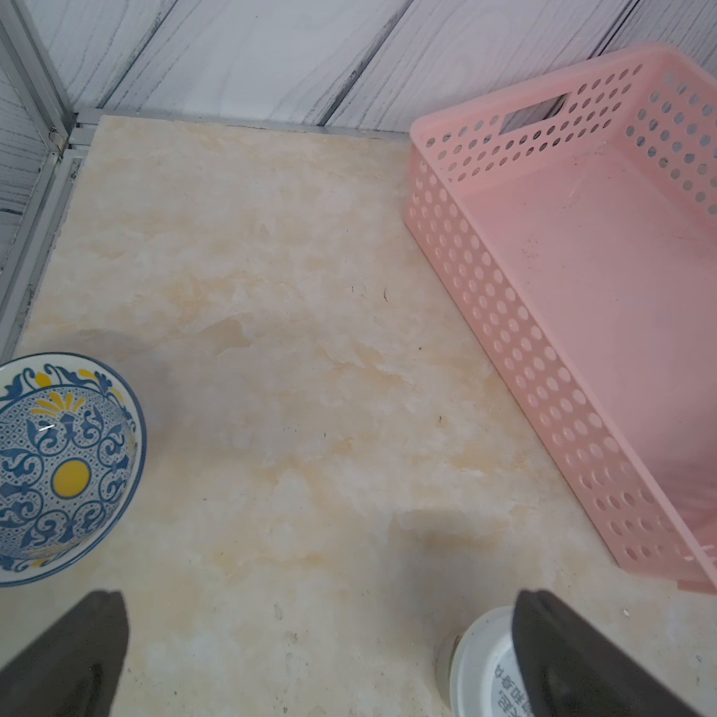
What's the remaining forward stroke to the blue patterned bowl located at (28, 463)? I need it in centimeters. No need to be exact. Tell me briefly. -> Something like 15cm.
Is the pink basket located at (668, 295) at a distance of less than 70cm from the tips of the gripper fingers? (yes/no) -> yes
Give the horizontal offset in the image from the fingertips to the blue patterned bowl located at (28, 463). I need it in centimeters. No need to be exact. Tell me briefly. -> Best guess: 17cm to the left.
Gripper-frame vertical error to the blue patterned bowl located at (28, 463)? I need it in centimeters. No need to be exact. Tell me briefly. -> You'd move 9cm down.
